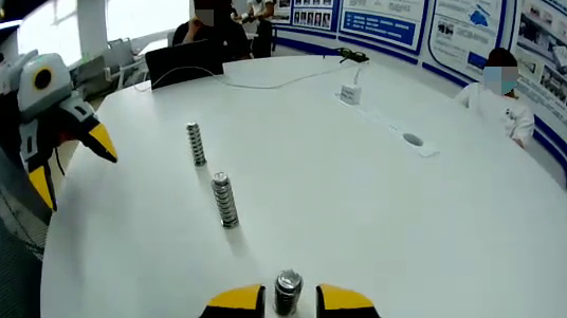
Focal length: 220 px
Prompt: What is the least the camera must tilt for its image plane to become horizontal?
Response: 54 deg

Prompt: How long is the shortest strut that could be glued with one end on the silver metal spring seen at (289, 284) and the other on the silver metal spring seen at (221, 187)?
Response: 8.2 cm

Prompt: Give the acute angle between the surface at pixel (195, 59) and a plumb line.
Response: 12 deg

